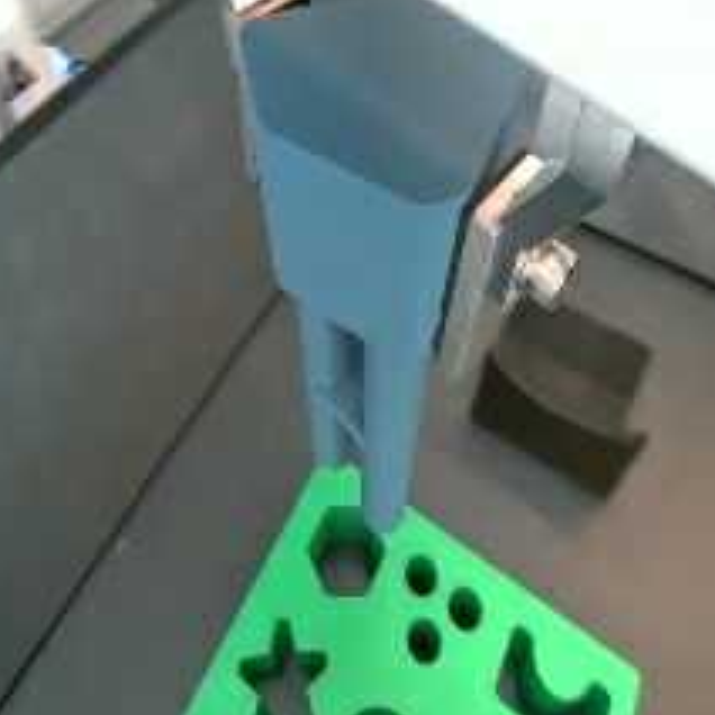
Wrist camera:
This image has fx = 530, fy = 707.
[INFO] the surface at [153, 288] to the surface at [615, 345] straight line (cm): 40
[INFO] the surface at [72, 443] vs the surface at [224, 308] farther: surface at [224, 308]
[INFO] the surface at [463, 477] depth estimate (cm): 45
[INFO] 3D dist the surface at [72, 443] to the surface at [227, 278] (cm): 17
[INFO] measured depth of the surface at [153, 288] (cm): 44
[INFO] range to the surface at [227, 278] (cm): 49
